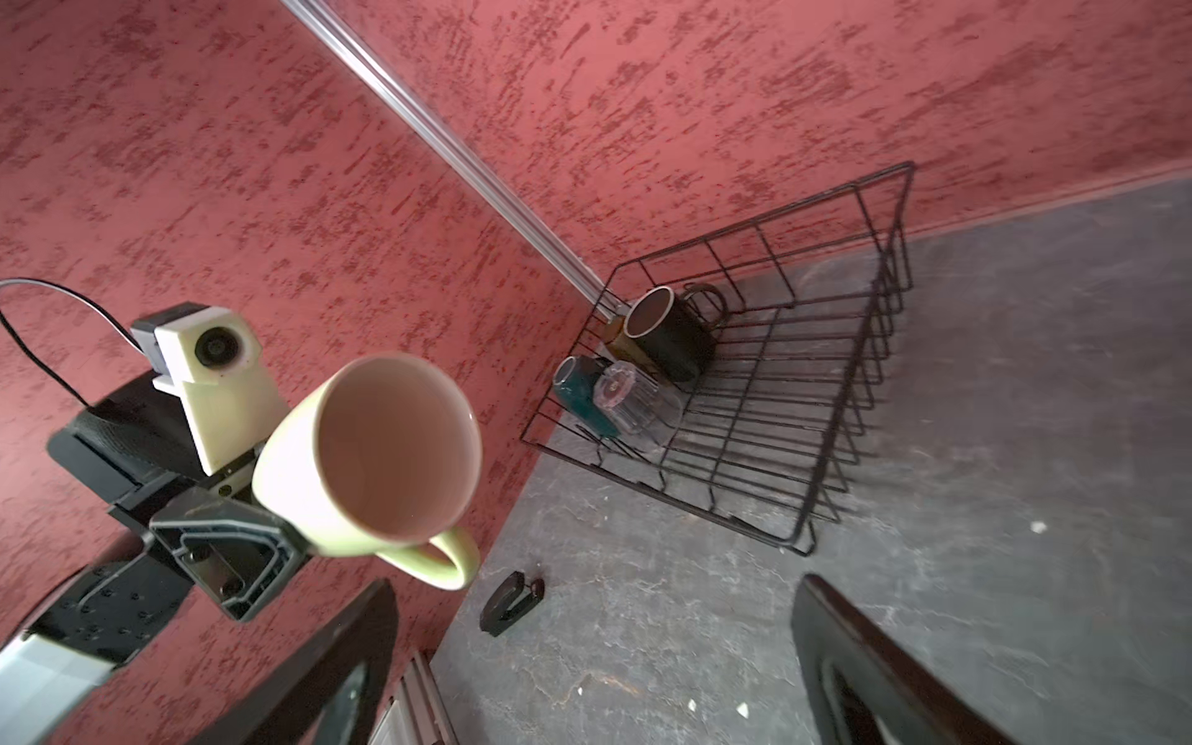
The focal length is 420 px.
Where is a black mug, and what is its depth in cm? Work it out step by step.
Location: (668, 327)
Edge pixels: (650, 291), (714, 353)
Apparent size = sqrt((714 - 650)^2 + (353 - 291)^2) = 89 px
True size ≈ 11.5 cm
Depth = focal length * true size / apparent size = 420 * 11.5 / 89 = 54.3 cm
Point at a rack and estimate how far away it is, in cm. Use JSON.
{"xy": [809, 267], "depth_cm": 55.6}
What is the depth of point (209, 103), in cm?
60.1
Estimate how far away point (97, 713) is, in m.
0.532
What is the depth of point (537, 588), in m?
0.587
